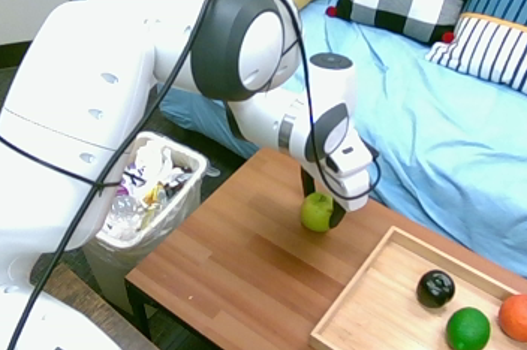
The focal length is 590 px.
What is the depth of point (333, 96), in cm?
88.7
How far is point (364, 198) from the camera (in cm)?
100.1
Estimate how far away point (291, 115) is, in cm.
87.8
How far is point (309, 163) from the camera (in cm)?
108.5
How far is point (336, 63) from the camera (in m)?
0.90
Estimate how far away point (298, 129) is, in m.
0.87
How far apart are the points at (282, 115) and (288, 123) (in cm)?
1.6
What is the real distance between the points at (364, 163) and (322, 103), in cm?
15.2
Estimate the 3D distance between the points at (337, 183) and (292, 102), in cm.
19.6
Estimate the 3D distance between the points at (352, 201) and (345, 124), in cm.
15.6
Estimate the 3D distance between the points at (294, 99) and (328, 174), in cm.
19.3
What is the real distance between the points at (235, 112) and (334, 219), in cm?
32.1
